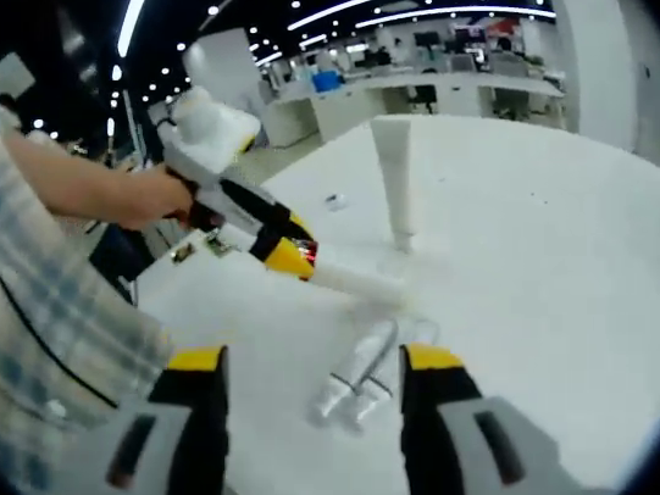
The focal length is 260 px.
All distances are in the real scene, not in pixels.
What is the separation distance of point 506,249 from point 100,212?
48.2 cm

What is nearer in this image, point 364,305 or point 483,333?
point 483,333

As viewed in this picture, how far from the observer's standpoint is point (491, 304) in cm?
25.1

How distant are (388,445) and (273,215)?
0.852ft

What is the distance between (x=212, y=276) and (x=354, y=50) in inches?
221.99

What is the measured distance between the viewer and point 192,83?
145.63 inches

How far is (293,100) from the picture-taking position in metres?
2.90

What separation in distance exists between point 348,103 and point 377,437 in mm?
2860

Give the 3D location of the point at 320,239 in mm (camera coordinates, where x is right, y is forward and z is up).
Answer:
(-17, 434, 13)

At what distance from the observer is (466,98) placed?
1.64m

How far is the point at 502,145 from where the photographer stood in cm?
55.0

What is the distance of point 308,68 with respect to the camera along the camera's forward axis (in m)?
4.27

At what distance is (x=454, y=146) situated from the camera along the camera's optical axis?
0.60 meters

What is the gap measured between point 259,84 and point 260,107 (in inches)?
19.49

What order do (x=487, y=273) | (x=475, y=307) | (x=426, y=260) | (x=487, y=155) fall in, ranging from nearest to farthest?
(x=475, y=307) → (x=487, y=273) → (x=426, y=260) → (x=487, y=155)

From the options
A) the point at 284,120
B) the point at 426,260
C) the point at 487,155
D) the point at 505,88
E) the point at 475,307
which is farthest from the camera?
the point at 284,120

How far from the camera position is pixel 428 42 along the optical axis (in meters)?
3.42

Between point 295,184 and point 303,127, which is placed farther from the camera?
point 303,127

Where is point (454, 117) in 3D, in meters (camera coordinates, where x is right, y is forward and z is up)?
(0.495, 0.818, 0.497)

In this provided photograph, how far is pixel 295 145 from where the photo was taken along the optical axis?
356.2 centimetres

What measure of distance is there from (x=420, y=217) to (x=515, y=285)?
20.0 centimetres

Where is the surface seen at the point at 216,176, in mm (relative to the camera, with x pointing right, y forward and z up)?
(-94, 192, 59)

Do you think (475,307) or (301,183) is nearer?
(475,307)
